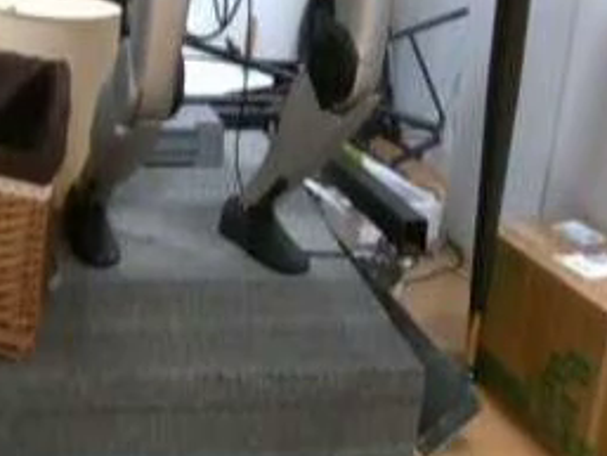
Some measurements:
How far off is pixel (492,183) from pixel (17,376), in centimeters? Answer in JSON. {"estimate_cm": 71}
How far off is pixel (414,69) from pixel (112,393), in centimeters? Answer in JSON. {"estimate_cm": 149}
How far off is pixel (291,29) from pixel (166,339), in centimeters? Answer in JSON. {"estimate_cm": 158}
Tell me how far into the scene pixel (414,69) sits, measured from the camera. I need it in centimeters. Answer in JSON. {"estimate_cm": 224}
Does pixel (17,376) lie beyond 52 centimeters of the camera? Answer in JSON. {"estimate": true}
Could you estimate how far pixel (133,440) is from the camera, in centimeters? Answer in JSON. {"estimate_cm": 98}
